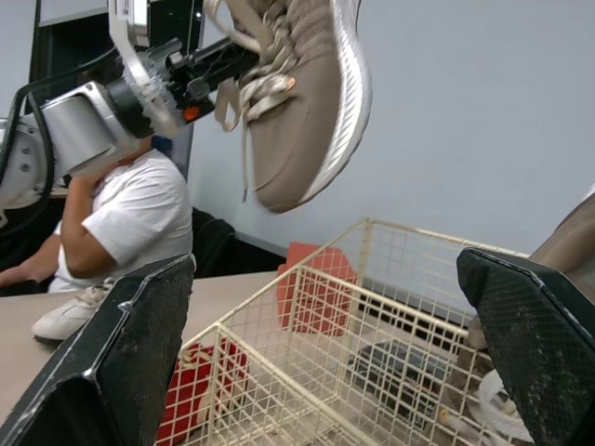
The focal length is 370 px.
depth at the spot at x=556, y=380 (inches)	2.5
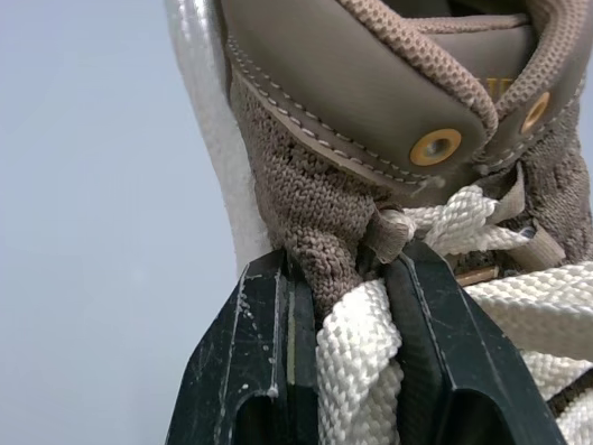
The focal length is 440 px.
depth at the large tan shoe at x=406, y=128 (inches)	2.7
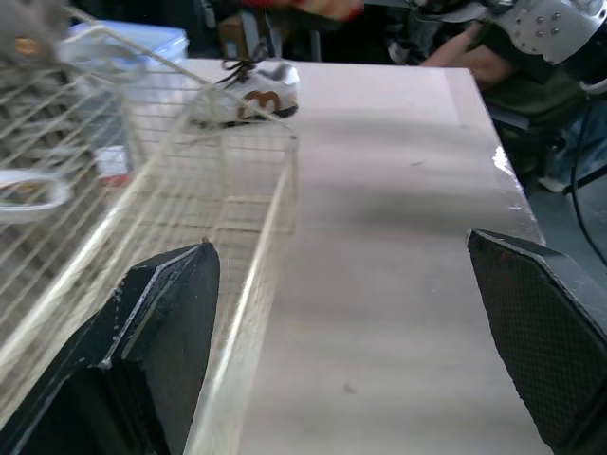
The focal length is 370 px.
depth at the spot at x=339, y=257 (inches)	13.4
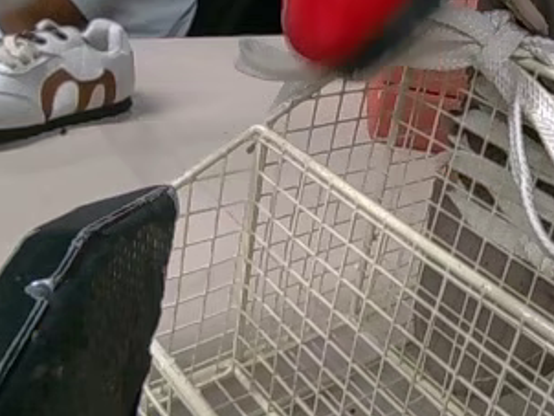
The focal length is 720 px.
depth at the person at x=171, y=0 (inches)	36.7
